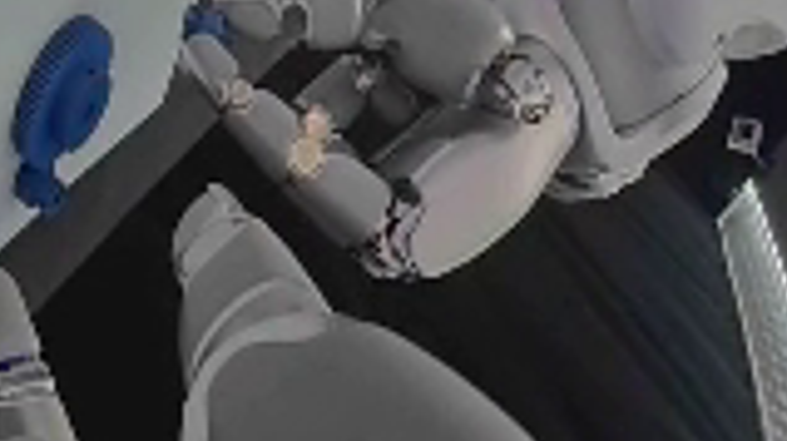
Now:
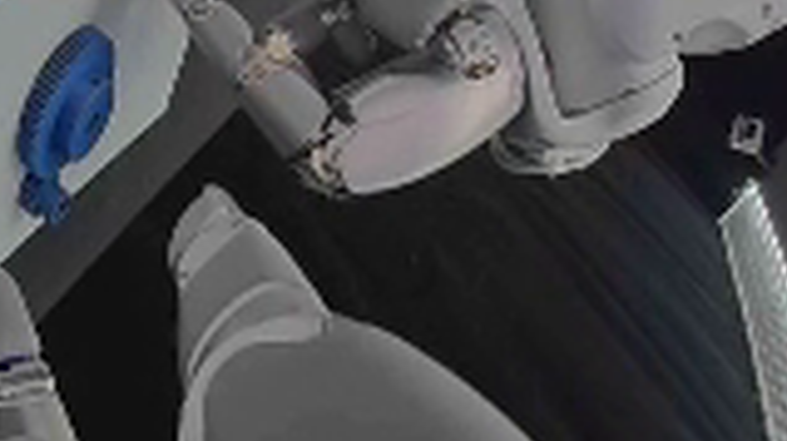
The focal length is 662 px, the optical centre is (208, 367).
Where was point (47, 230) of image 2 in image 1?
[42, 221]
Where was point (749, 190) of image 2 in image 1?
[747, 191]
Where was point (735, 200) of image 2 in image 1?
[732, 201]
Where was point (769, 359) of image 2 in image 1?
[766, 360]
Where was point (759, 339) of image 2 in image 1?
[756, 340]
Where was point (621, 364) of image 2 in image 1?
[617, 363]
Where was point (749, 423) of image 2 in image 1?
[745, 424]
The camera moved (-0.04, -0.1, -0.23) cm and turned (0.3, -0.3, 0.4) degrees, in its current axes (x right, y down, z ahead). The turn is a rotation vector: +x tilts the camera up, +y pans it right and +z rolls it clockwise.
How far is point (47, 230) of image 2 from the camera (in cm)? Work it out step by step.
Match in image 1: (42, 221)
Lens distortion: too large to triangulate
Depth by eye ≈ 39.4 cm
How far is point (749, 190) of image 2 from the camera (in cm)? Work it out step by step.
Match in image 1: (747, 191)
Lens distortion: too large to triangulate
Depth by eye ≈ 232.0 cm
